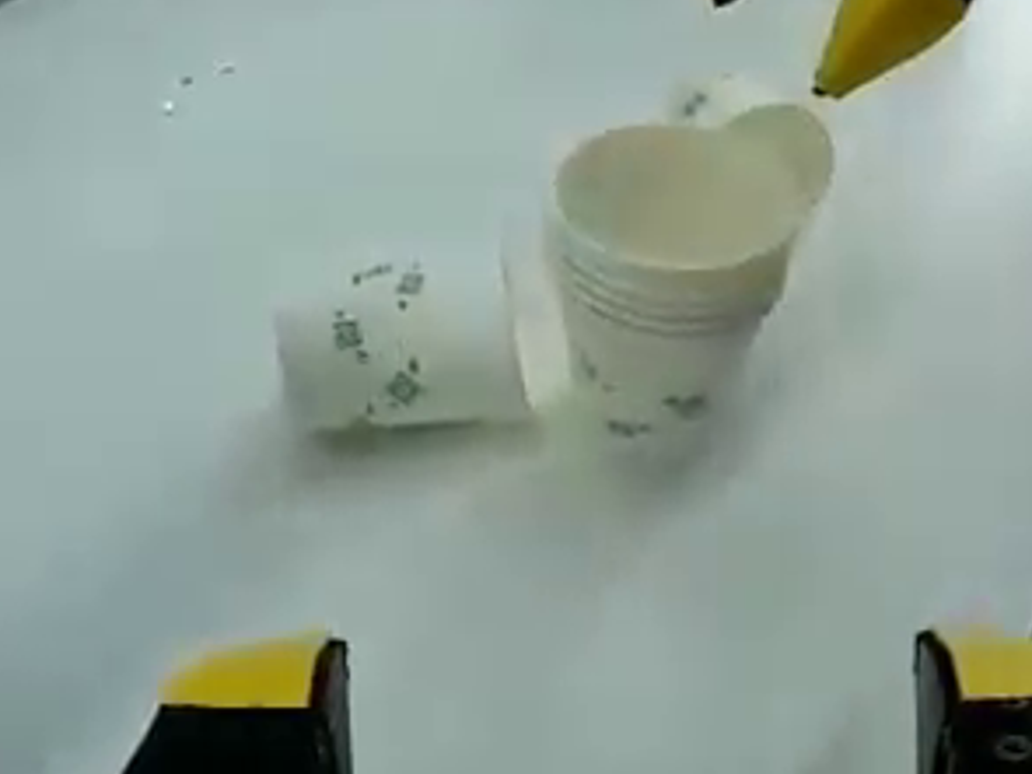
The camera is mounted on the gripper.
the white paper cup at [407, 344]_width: 58 mm.
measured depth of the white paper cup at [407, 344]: 240 mm.
